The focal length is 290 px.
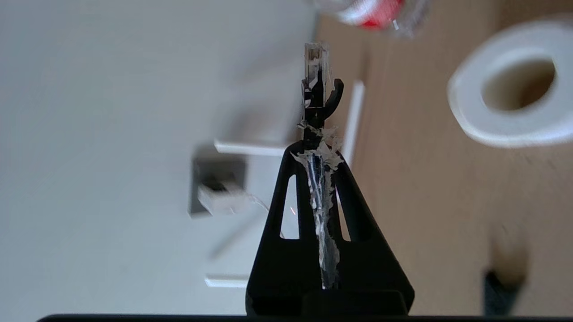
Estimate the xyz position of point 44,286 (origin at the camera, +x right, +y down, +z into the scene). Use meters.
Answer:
(-0.312, 0.159, 0.375)

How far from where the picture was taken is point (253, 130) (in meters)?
0.464

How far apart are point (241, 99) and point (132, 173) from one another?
0.183 m

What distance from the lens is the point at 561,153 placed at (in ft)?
0.845

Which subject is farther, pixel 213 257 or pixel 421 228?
pixel 213 257

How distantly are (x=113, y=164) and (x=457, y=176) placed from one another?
419 mm

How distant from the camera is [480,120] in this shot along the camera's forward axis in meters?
0.259

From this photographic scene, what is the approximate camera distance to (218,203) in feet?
1.480

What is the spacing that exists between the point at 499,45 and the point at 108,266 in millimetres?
513

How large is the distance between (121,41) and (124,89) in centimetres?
5.5

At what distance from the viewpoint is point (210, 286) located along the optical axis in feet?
1.703

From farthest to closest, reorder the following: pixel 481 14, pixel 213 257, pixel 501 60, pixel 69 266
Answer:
pixel 213 257 → pixel 69 266 → pixel 481 14 → pixel 501 60

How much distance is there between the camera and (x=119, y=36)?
13.15 inches

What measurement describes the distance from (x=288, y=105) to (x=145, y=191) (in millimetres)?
254

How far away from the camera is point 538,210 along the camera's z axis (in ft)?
0.899

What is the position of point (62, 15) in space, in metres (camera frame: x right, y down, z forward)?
(-0.234, -0.156, 0.303)

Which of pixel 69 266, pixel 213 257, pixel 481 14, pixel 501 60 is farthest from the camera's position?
pixel 213 257

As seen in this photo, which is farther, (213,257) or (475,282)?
(213,257)

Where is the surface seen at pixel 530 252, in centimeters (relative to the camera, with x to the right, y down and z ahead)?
(23.9, 8.6, 28.1)

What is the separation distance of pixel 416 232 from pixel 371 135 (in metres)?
0.145

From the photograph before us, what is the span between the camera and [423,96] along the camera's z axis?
13.97 inches

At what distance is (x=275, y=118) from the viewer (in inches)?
18.85
